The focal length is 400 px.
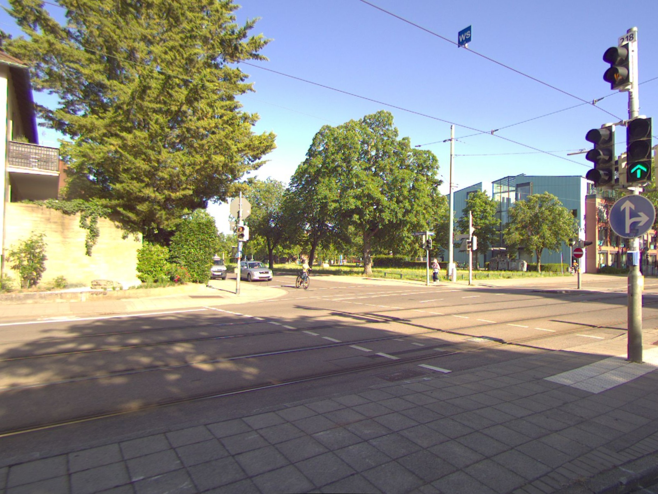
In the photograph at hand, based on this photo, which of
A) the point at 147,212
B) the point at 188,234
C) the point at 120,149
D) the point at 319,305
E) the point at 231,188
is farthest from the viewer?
the point at 231,188

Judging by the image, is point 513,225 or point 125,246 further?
point 513,225

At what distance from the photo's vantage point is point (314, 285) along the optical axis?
23.2 metres

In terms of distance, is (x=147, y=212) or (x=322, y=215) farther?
(x=322, y=215)

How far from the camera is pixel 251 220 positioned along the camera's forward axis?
50254 mm

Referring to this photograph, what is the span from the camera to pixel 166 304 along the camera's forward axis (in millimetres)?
13043

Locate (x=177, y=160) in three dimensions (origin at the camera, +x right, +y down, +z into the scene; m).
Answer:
(-5.46, -3.00, 14.70)

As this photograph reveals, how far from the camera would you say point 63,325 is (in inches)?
325

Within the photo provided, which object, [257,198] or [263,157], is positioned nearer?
[263,157]

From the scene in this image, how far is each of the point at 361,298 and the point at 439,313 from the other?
4811mm

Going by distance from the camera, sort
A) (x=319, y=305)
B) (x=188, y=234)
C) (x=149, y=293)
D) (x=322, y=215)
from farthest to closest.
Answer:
(x=322, y=215), (x=188, y=234), (x=149, y=293), (x=319, y=305)

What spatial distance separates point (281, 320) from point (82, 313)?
5.61 m

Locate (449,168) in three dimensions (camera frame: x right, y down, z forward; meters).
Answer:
(9.44, -5.88, 31.59)

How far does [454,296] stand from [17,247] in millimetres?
15877

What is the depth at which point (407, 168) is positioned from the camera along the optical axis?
104 feet

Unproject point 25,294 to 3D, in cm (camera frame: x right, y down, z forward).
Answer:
(-927, 141, 1241)

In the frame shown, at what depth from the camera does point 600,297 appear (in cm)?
1578

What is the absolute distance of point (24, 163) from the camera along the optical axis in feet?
49.1

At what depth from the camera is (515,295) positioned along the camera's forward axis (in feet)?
53.6

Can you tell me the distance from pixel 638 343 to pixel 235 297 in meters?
12.3

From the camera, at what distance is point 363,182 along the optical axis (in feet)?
100

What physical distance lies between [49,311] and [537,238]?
148ft

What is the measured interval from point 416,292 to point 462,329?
30.8ft
